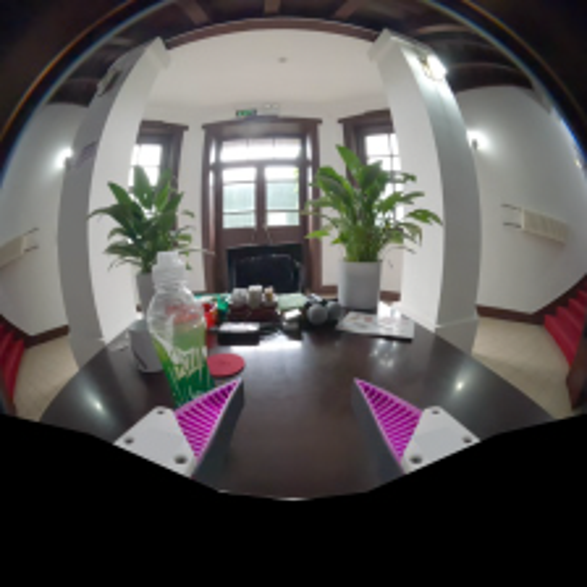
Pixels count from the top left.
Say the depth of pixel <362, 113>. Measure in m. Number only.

2.629

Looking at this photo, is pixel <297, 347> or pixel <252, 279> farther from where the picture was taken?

pixel <252, 279>

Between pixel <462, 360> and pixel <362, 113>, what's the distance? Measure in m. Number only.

3.774

